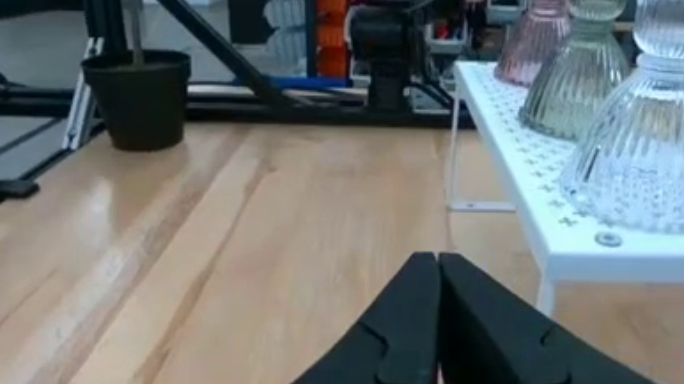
From the camera, how far is the spot at (215, 199)? Measure in centimetres. 56.1 cm
Does the camera see the spot at (479, 179) at a greater distance than the spot at (551, 4)? True or false? True
Which has the lower depth value, the spot at (463, 39) or the spot at (410, 305)? The spot at (410, 305)
Give me the range from the camera to the spot at (683, 248). Measure in centimetres. 20.3 cm
How far into the scene is the spot at (163, 248), counting from the camera? Measure in centimetres. 47.5 cm
